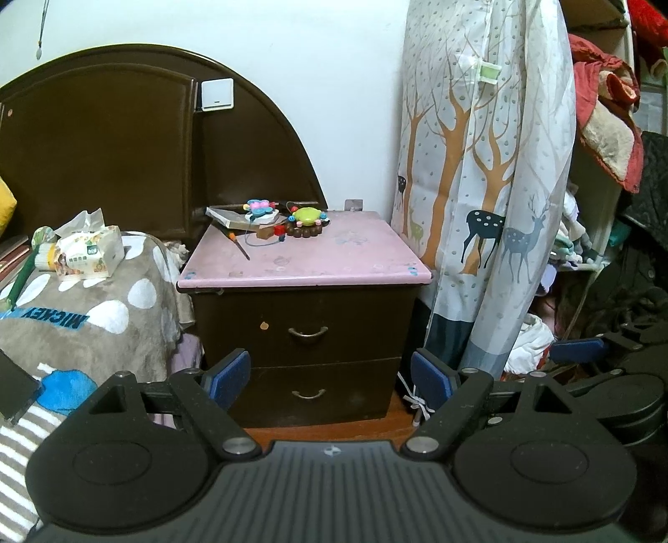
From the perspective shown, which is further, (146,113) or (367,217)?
(367,217)

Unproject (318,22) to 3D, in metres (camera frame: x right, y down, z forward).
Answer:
(-0.033, -0.674, 0.623)

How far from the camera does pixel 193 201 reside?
65.9cm

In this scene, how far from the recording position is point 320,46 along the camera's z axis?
66.1 centimetres

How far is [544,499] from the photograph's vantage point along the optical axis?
0.115 feet

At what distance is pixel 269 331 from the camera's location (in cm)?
61.0

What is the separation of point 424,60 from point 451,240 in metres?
0.38

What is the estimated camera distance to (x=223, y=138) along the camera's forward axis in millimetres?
730

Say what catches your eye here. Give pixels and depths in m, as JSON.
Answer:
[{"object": "tissue pack", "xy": [90, 255], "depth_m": 0.435}, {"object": "box", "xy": [228, 217], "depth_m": 0.698}, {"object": "screwdriver", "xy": [235, 241], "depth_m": 0.664}, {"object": "deer-print wardrobe cover", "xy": [489, 188], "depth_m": 0.483}, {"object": "pastel toy", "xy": [259, 206], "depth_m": 0.775}, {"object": "grey spotted blanket", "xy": [84, 309], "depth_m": 0.382}]

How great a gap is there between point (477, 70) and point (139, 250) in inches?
28.48

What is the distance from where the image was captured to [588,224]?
0.62m

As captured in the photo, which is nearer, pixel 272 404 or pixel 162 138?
pixel 162 138

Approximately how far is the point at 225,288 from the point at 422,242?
0.40 meters

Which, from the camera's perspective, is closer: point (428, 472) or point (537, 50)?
point (428, 472)

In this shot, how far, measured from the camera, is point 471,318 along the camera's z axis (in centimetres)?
60.8

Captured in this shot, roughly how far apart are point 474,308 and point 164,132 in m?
0.79

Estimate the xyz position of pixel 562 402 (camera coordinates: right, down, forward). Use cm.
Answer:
(6.7, 3.6, 6.6)

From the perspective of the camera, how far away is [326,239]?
0.70 meters
